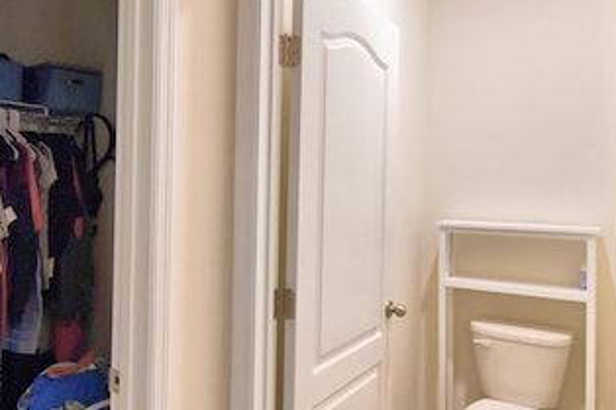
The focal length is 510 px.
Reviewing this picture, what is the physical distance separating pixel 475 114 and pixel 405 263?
0.89m

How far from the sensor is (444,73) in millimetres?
2908

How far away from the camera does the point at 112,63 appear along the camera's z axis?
7.21 feet

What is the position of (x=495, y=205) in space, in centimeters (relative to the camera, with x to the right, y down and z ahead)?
(94, -1, 280)

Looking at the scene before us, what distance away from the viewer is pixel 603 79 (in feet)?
8.44

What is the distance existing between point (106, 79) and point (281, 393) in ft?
5.08

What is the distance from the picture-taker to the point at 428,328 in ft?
9.70

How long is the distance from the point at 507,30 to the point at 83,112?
2162 millimetres

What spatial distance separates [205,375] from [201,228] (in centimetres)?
40

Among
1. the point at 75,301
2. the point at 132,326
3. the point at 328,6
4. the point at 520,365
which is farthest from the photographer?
the point at 520,365

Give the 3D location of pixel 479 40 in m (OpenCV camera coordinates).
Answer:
(0.89, -0.88, 2.83)

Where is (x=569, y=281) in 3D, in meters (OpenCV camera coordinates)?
(1.23, 0.36, 2.66)

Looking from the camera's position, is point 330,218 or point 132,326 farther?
point 330,218

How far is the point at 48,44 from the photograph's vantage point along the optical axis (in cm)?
218

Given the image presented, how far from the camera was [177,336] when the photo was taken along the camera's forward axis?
1.23m

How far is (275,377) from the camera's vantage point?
150 cm

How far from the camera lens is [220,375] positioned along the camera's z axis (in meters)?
1.41

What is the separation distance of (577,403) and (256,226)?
7.13ft

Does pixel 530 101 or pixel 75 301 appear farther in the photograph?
pixel 530 101

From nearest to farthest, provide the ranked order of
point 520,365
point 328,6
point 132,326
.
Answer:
point 132,326
point 328,6
point 520,365

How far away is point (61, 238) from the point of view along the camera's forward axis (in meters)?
1.99

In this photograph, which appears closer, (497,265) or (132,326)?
(132,326)

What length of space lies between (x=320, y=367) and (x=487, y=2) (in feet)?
7.14
